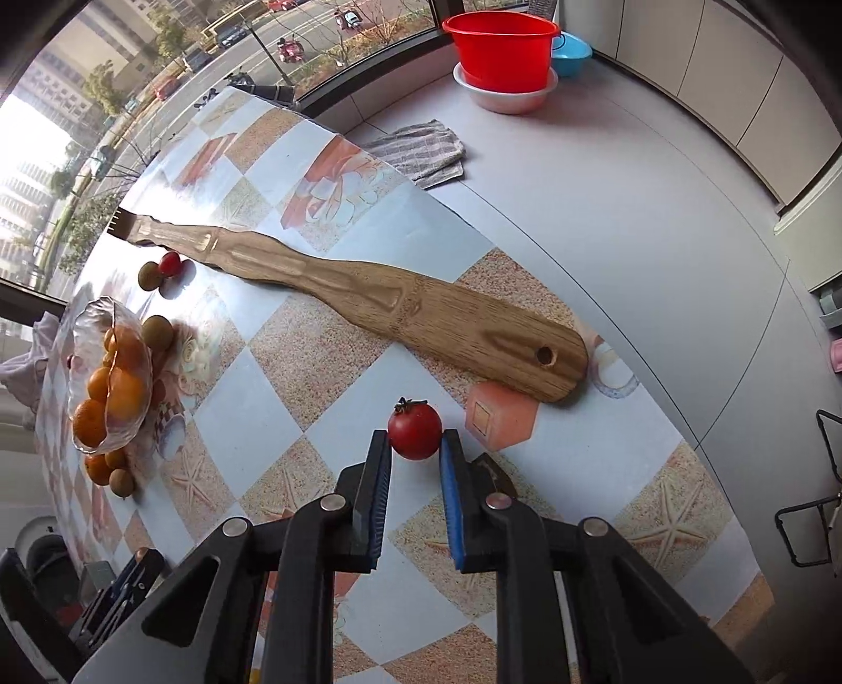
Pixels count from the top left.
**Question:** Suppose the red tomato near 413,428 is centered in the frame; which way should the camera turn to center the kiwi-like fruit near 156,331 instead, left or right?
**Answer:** left

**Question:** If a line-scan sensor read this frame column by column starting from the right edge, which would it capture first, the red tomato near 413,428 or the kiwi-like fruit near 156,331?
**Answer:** the red tomato

